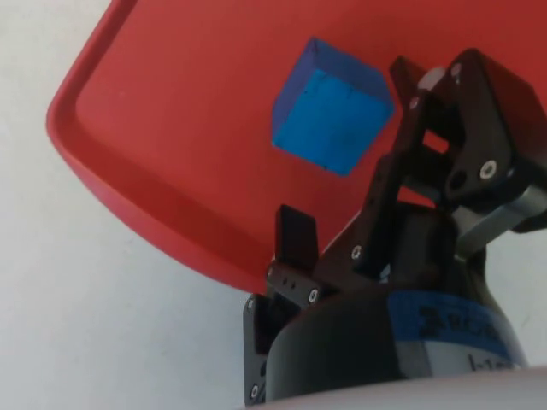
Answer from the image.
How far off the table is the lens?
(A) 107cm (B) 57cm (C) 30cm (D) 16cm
(C) 30cm
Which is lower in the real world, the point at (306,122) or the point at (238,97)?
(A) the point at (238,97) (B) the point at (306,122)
(A) the point at (238,97)
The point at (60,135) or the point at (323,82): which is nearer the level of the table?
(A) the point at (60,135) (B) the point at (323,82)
(A) the point at (60,135)
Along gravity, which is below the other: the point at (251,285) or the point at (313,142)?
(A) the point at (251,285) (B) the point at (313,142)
(A) the point at (251,285)
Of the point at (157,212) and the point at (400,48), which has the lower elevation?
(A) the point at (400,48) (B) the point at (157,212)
(A) the point at (400,48)
